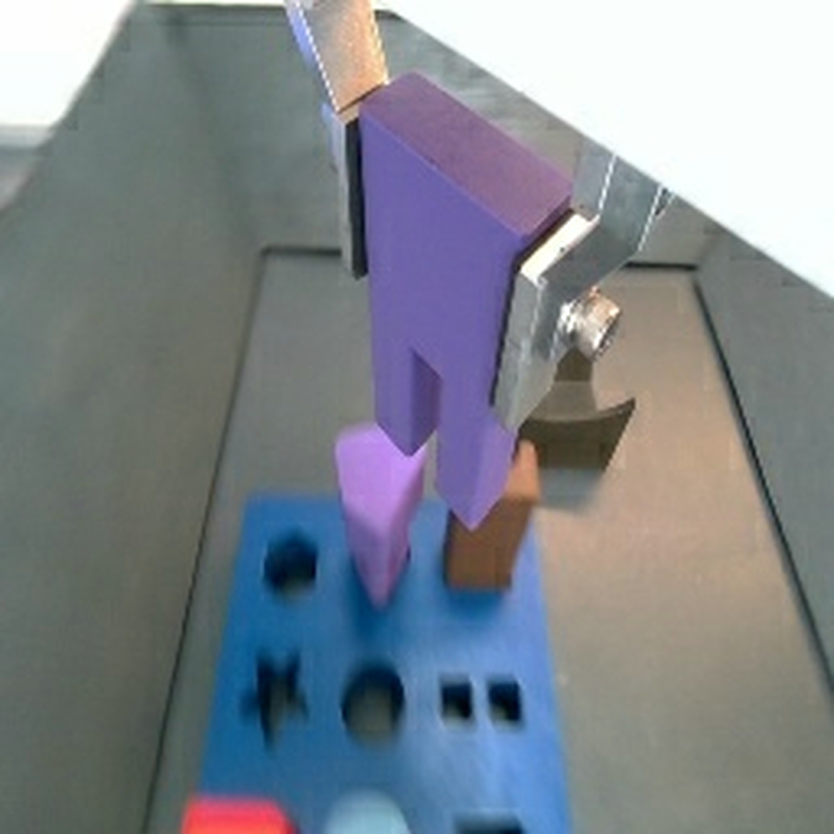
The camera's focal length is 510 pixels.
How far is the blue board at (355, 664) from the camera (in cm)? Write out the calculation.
Physical size: about 22.8 cm
Edge pixels: (219, 664), (552, 664)
Size in the image = 552 - 219 = 333 px
Depth = focal length * physical size / size in the image = 510 * 22.8 / 333 = 34.9 cm
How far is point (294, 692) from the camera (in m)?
0.356
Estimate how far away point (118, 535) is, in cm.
37.9
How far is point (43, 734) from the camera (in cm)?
31.0
